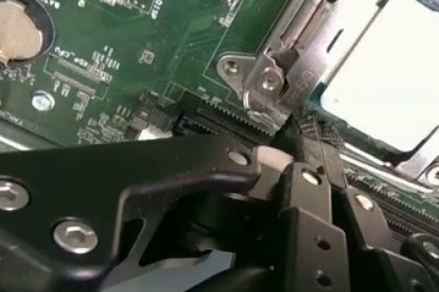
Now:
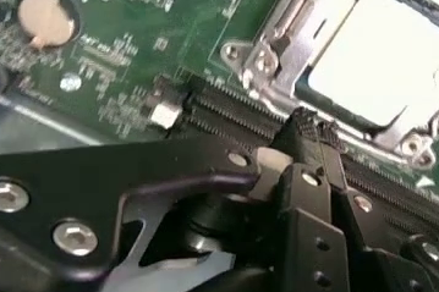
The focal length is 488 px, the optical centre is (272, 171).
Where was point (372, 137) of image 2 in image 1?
[393, 164]
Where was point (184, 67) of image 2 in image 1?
[174, 84]
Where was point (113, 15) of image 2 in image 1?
[90, 23]
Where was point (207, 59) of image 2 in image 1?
[201, 74]
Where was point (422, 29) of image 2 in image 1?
out of view
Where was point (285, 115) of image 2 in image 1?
hidden
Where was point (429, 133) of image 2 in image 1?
out of view
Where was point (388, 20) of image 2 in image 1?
[416, 30]
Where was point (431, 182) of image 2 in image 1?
out of view
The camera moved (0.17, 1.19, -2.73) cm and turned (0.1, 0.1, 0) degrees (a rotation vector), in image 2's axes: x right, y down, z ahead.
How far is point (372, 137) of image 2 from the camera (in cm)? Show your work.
Same point in image 1: (393, 164)
Lens distortion: small
With the camera's turn undone = (393, 164) rotated by (-0.1, -0.1, 0) degrees = (392, 165)
Shift in y = 165 - 137 = 28 px
Pixels from centre = 165 - 171 = -6 px
Depth = (focal length * move down - pixels from centre * move ahead) / shift = (488 * 1.19 - (-6) * (-2.73)) / 28 = (580.72 - 16.38) / 28 = 564.34 / 28 = 20.2 cm
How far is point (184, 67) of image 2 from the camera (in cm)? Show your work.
Same point in image 1: (174, 84)
Lens distortion: small
With the camera's turn undone = (174, 84) rotated by (-0.1, -0.1, 0) degrees = (173, 85)
Shift in y = 85 - 67 = 18 px
Pixels from centre = 85 - 171 = -86 px
Depth = (focal length * move down - pixels from centre * move ahead) / shift = (488 * 1.19 - (-86) * (-2.73)) / 18 = (580.72 - 234.78) / 18 = 345.94 / 18 = 19.2 cm
